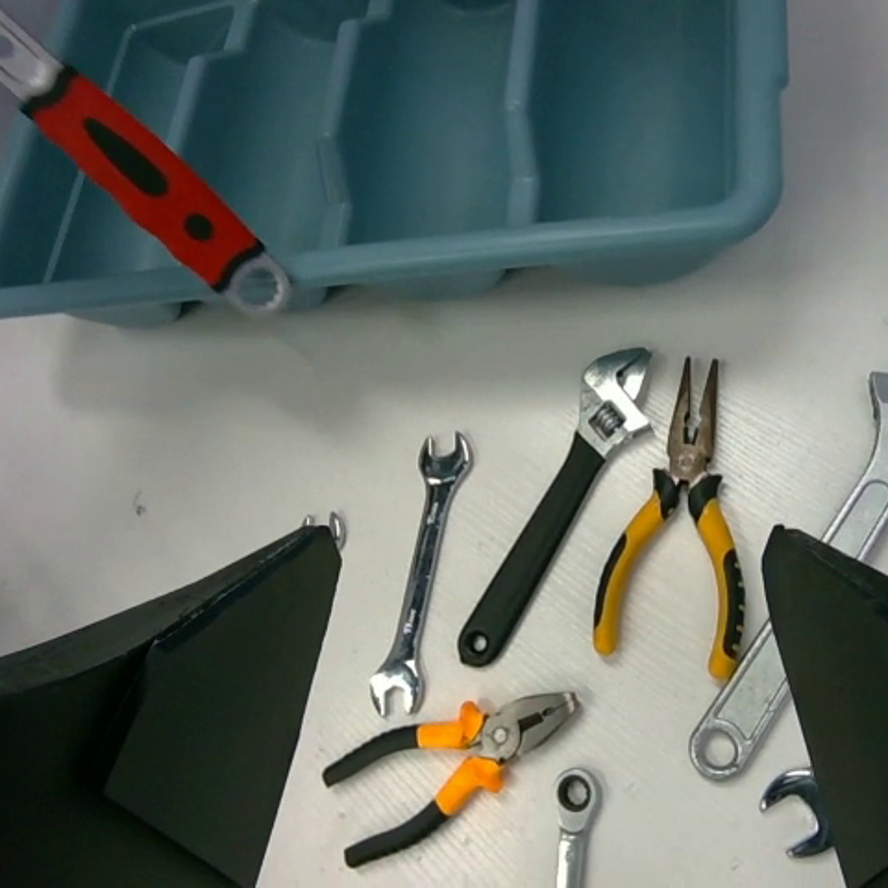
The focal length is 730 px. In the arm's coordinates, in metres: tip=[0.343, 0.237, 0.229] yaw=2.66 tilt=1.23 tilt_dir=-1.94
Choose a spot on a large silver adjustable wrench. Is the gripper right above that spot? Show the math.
Large silver adjustable wrench: pixel (875, 491)
Where the gripper would land: (685, 641)
Error right in the picture: about 0.094 m
Error up in the picture: about 0.065 m
Picture right, in the arm's axes = (cos(yaw), sin(yaw)) = (cos(2.66), sin(2.66)) = (-0.886, 0.463)
Picture up, in the arm's axes = (-sin(yaw), cos(yaw)) = (-0.463, -0.886)
Move = error right * picture right + error up * picture up = 0.094 * (-0.886, 0.463) + 0.065 * (-0.463, -0.886) = (-0.113, -0.014) m
Target = tip + move = (0.343, 0.237) + (-0.113, -0.014) = (0.230, 0.223) m
Distance to move = sqrt((-0.113)^2 + (-0.014)^2) = 0.114 m
Lined up (within 0.02 m)? 0.114 >= 0.02, so no
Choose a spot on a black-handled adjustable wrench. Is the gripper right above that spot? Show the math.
Black-handled adjustable wrench: pixel (539, 537)
Where the gripper would land: (685, 641)
Error right in the picture: about -0.071 m
Error up in the picture: about 0.054 m
Picture right, in the arm's axes = (cos(yaw), sin(yaw)) = (cos(2.66), sin(2.66)) = (-0.886, 0.463)
Picture up, in the arm's axes = (-sin(yaw), cos(yaw)) = (-0.463, -0.886)
Move = error right * picture right + error up * picture up = -0.071 * (-0.886, 0.463) + 0.054 * (-0.463, -0.886) = (0.038, -0.081) m
Target = tip + move = (0.343, 0.237) + (0.038, -0.081) = (0.381, 0.156) m
Distance to move = sqrt(0.038^2 + (-0.081)^2) = 0.089 m
Lined up (within 0.02 m)? 0.089 >= 0.02, so no
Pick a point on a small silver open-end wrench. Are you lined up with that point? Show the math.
Small silver open-end wrench: pixel (422, 565)
Where the gripper would land: (685, 641)
Error right in the picture: about -0.140 m
Error up in the picture: about 0.043 m
Picture right, in the arm's axes = (cos(yaw), sin(yaw)) = (cos(2.66), sin(2.66)) = (-0.886, 0.463)
Picture up, in the arm's axes = (-sin(yaw), cos(yaw)) = (-0.463, -0.886)
Move = error right * picture right + error up * picture up = -0.140 * (-0.886, 0.463) + 0.043 * (-0.463, -0.886) = (0.104, -0.103) m
Target = tip + move = (0.343, 0.237) + (0.104, -0.103) = (0.447, 0.134) m
Distance to move = sqrt(0.104^2 + (-0.103)^2) = 0.146 m
Lined up (within 0.02 m)? 0.146 >= 0.02, so no
